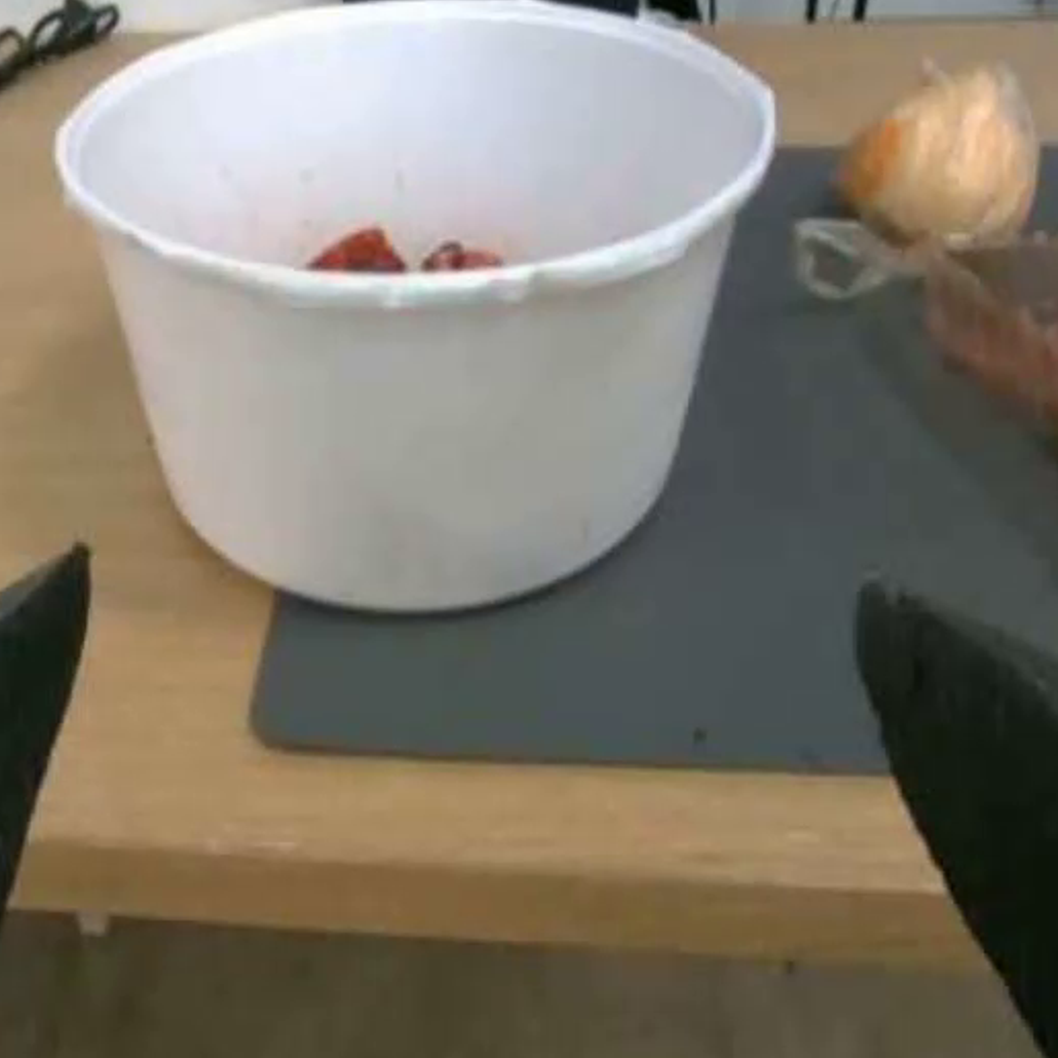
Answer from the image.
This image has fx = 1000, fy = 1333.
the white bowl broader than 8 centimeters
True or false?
True
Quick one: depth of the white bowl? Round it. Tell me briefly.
27 centimeters from the camera.
